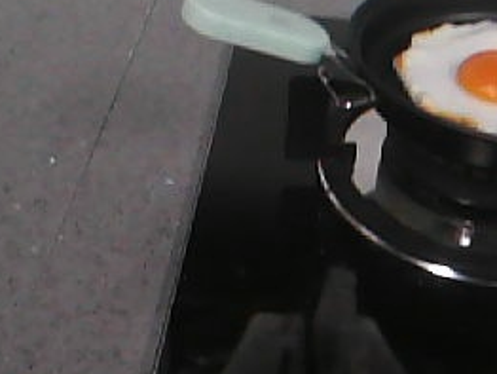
From the camera's spot, on which side of the pale green handle should I tell someone to look for the fried egg at (x=496, y=78), left or right?
Answer:
Right.
If this photo were turned upside down, which would then appear higher in it: the pale green handle or the fried egg at (x=496, y=78)?
Answer:
The fried egg.
Would lifting the fried egg at (x=496, y=78) straight up in the picture leave it on the left side of the image?
Answer:
No.
Sweeping a ruler's edge top-to-bottom across the picture, which object does it meet first, the fried egg at (x=496, y=78) or the pale green handle?
Answer:
The pale green handle.
